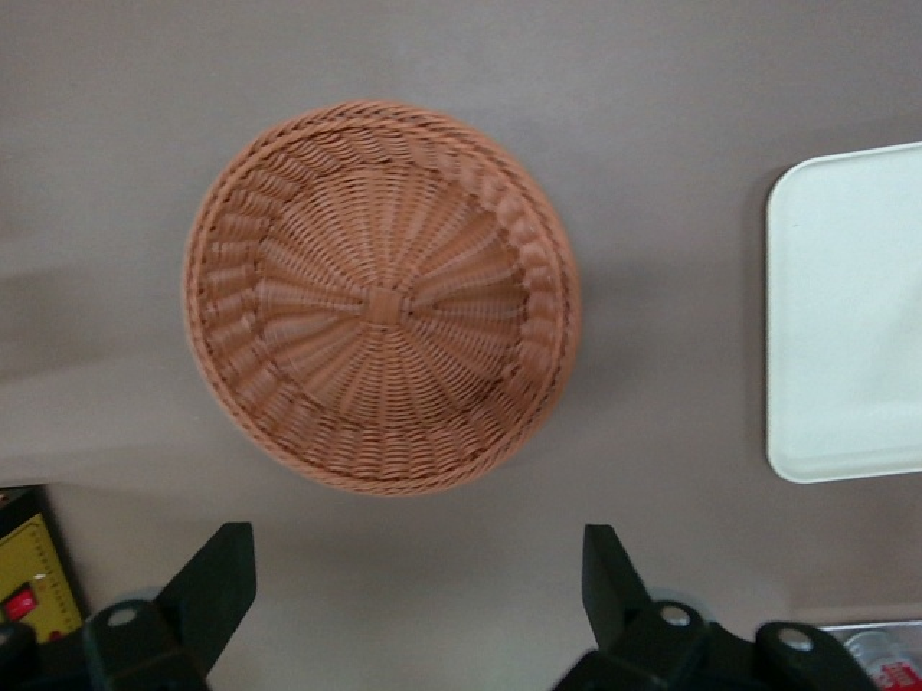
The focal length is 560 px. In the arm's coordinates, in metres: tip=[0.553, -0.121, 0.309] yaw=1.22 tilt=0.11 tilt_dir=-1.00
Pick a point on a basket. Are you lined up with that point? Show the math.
Basket: pixel (382, 294)
Spot straight below the gripper: (472, 325)
Gap right in the image ≈ -0.071 m
Gap up in the image ≈ 0.024 m
Image right, in the arm's axes = (cos(yaw), sin(yaw)) = (cos(1.22), sin(1.22)) = (0.344, 0.939)
Image up, in the arm's axes = (-sin(yaw), cos(yaw)) = (-0.939, 0.344)
Move = gap right × image right + gap up × image up = -0.071 × (0.344, 0.939) + 0.024 × (-0.939, 0.344) = (-0.047, -0.058) m
New position = tip + move = (0.553, -0.121) + (-0.047, -0.058) = (0.506, -0.179) m
Length of the move = √((-0.047)² + (-0.058)²) = 0.075 m
Lined up (within 0.02 m)? 0.075 ≥ 0.02, so no
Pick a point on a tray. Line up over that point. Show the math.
Tray: pixel (850, 317)
Spot straight below the gripper: (472, 325)
Gap right in the image ≈ 0.298 m
Gap up in the image ≈ 0.006 m
Image right, in the arm's axes = (cos(yaw), sin(yaw)) = (cos(1.22), sin(1.22)) = (0.344, 0.939)
Image up, in the arm's axes = (-sin(yaw), cos(yaw)) = (-0.939, 0.344)
Move = gap right × image right + gap up × image up = 0.298 × (0.344, 0.939) + 0.006 × (-0.939, 0.344) = (0.097, 0.282) m
New position = tip + move = (0.553, -0.121) + (0.097, 0.282) = (0.650, 0.161) m
Length of the move = √(0.097² + 0.282²) = 0.298 m
Lined up before moving (within 0.02 m)? 0.298 ≥ 0.02, so no
